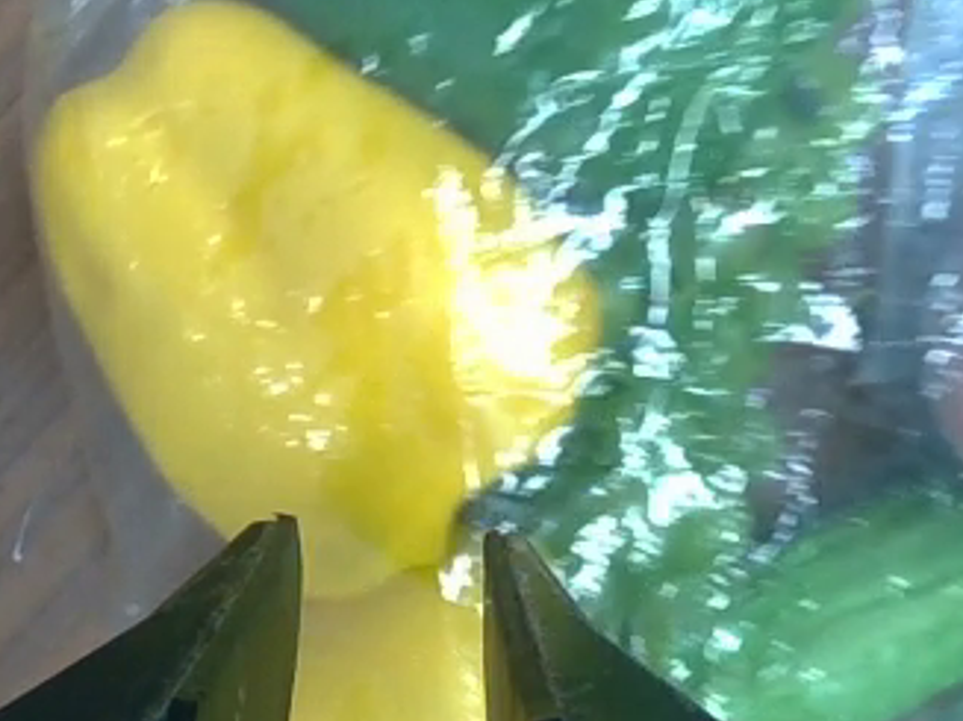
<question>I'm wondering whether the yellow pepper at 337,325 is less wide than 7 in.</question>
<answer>yes</answer>
